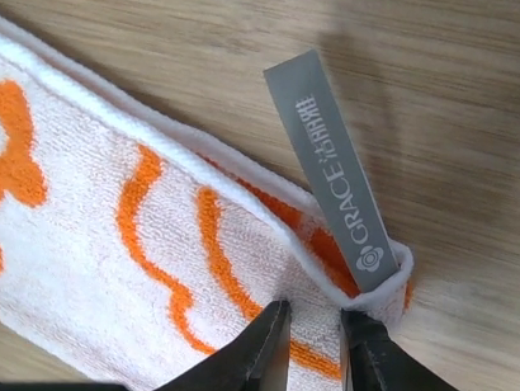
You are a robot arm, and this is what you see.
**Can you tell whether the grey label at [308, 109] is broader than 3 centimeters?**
no

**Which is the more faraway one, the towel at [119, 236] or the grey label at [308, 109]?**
the towel

